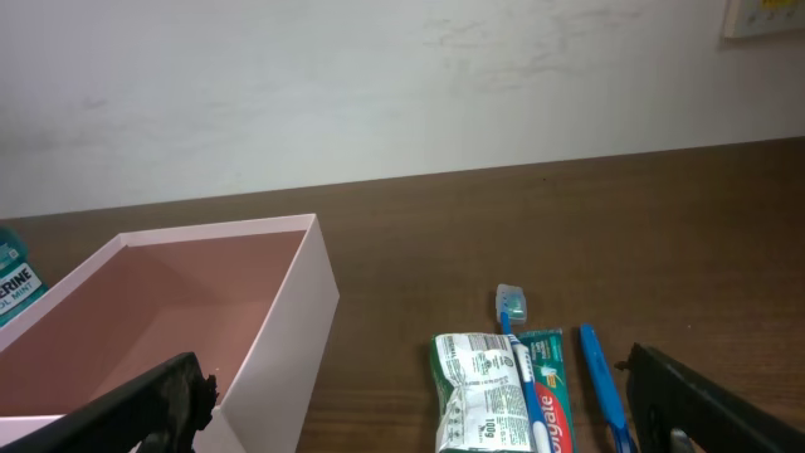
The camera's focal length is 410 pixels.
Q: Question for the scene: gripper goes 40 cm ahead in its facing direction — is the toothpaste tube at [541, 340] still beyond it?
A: no
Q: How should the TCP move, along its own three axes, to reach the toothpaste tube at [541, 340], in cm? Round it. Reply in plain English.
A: In the gripper's frame, the offset from the fingertips to the toothpaste tube at [541, 340] is 10 cm right, 13 cm down and 17 cm forward.
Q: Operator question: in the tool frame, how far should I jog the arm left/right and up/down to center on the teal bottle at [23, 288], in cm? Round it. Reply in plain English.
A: To center the teal bottle at [23, 288] on the tool axis, the gripper moves 32 cm left and 12 cm down.
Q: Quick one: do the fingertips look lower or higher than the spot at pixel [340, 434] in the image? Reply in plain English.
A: In the image, the fingertips appear higher than the spot at pixel [340, 434].
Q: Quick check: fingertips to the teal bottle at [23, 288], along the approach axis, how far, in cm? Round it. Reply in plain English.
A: About 22 cm along the axis.
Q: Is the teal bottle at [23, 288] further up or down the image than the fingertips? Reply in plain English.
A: The teal bottle at [23, 288] is further up in the image.
